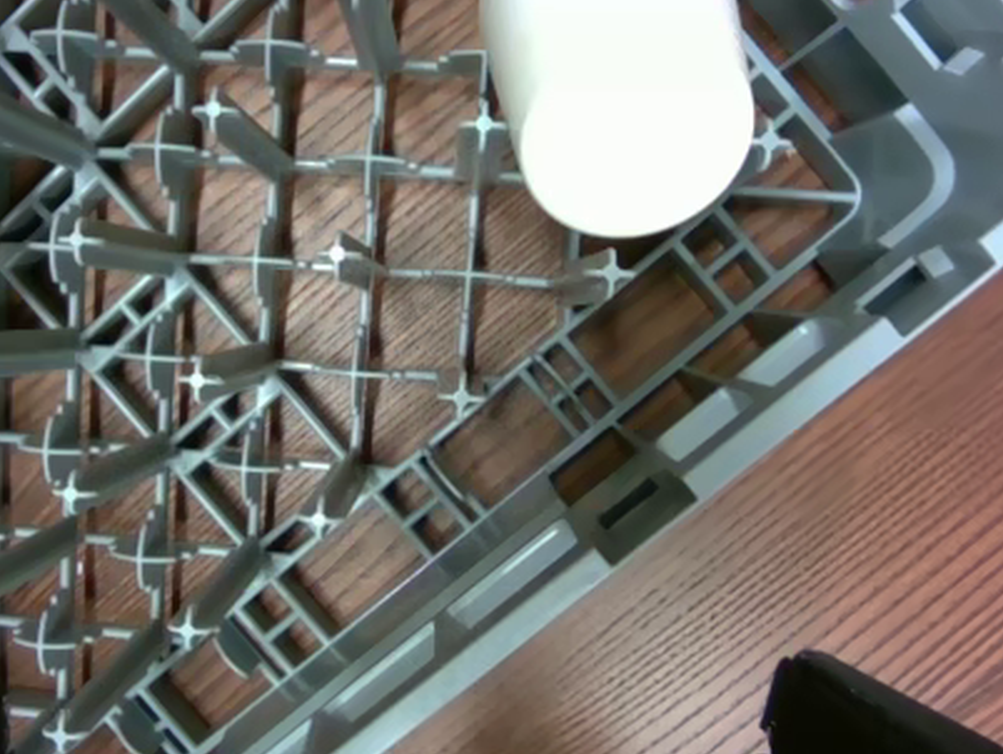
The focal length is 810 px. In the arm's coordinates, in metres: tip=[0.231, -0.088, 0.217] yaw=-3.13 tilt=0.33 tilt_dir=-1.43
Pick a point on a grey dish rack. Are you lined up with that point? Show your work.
Grey dish rack: at (919, 161)
Spot straight below the gripper: (414, 426)
Error right in the image ≈ 0.154 m
Error up in the image ≈ 0.091 m
Image right, in the arm's axes = (cos(yaw), sin(yaw)) = (cos(-3.13), sin(-3.13)) = (-1.000, -0.012)
Image up, in the arm's axes = (-sin(yaw), cos(yaw)) = (0.012, -1.000)
Move = error right × image right + error up × image up = 0.154 × (-1.000, -0.012) + 0.091 × (0.012, -1.000) = (-0.153, -0.093) m
Target = tip + move = (0.231, -0.088) + (-0.153, -0.093) = (0.078, -0.181) m
Distance to move = √((-0.153)² + (-0.093)²) = 0.179 m
Lined up (within 0.02 m)? 0.179 ≥ 0.02, so no
